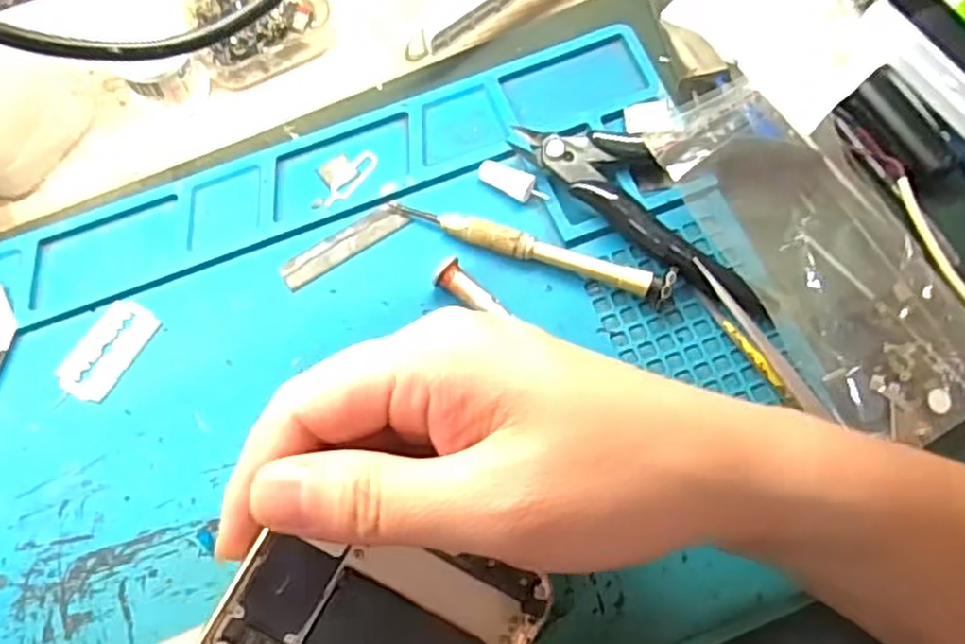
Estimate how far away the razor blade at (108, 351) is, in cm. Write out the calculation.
Edges: (142, 305), (70, 396)
Real size parallel to the image plane ~ 4.6 cm
Size in the image = sqrt((142 - 70)**2 + (396 - 305)**2) = 116 px
Focal length ~ 710 px
Distance = focal length * real size / size in the image = 710 * 4.6 / 116 = 28.2 cm
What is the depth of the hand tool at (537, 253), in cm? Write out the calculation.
Edges: (397, 212), (673, 290)
Real size parallel to the image plane ~ 11.4 cm
Size in the image = sqrt((673 - 397)**2 + (290 - 212)**2) = 287 px
Distance = focal length * real size / size in the image = 710 * 11.4 / 287 = 28.2 cm
